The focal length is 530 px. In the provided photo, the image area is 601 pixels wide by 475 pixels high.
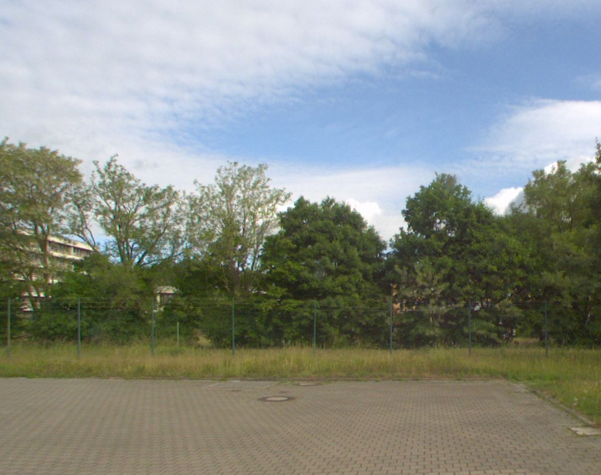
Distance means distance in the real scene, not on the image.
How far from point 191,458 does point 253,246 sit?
2687cm

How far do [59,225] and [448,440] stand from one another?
1333 inches

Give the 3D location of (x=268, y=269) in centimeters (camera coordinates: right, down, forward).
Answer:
(-161, 193, 3318)

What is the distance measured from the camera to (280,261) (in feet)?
112

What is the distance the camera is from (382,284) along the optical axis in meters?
35.7

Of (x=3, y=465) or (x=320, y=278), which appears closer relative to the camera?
(x=3, y=465)

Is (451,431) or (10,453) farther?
(10,453)

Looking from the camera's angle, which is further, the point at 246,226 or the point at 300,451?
the point at 246,226

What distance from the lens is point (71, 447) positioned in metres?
7.96

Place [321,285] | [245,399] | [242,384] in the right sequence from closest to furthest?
1. [245,399]
2. [242,384]
3. [321,285]

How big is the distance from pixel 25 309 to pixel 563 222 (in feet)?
115

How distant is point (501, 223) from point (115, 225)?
76.4 ft

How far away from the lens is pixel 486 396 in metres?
10.5

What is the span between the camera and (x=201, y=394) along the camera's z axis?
1281 cm

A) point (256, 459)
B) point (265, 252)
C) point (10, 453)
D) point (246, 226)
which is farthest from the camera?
point (265, 252)

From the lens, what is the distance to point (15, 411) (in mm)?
11057

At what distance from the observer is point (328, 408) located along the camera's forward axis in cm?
1022

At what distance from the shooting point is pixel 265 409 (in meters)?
10.4

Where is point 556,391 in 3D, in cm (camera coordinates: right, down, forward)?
(509, 297, 961)

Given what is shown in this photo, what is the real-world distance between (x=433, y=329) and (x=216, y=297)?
14.2 metres

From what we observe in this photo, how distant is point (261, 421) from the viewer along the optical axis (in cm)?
929

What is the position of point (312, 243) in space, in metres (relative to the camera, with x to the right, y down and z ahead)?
(1.01, 0.36, 34.83)

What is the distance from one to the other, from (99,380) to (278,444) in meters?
9.97
